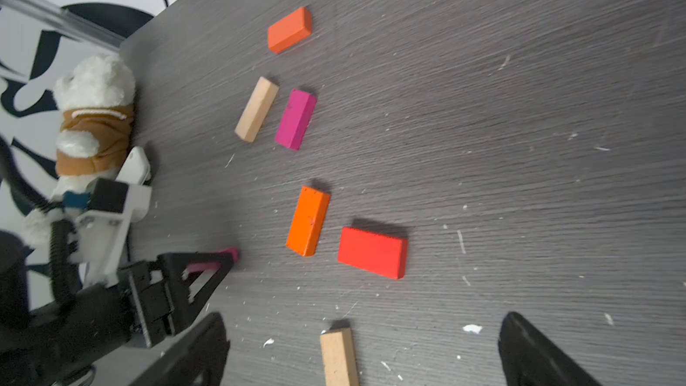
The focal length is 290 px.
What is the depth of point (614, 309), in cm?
17.6
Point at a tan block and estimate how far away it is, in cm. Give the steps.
Pixel: (341, 371)
Edge pixels: (324, 372), (358, 367)
Size in pixels = sqrt((358 - 324)^2 + (372 - 367)^2) = 34 px
Actual size: about 3.0 cm
Distance from the camera = focal length * actual size / size in pixels = 290 * 3.0 / 34 = 25.6 cm
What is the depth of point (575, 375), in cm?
6.7
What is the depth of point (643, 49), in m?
0.19
